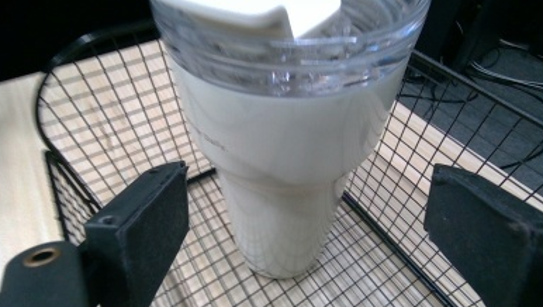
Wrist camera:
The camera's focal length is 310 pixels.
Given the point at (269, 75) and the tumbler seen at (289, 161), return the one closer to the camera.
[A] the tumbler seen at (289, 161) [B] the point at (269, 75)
[B] the point at (269, 75)
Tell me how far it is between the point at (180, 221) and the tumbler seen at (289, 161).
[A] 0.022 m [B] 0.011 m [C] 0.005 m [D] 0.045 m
[D] 0.045 m
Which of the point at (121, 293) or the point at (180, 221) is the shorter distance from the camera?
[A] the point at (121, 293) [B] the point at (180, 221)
[A] the point at (121, 293)
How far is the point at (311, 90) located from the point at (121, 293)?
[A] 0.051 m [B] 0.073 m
[B] 0.073 m
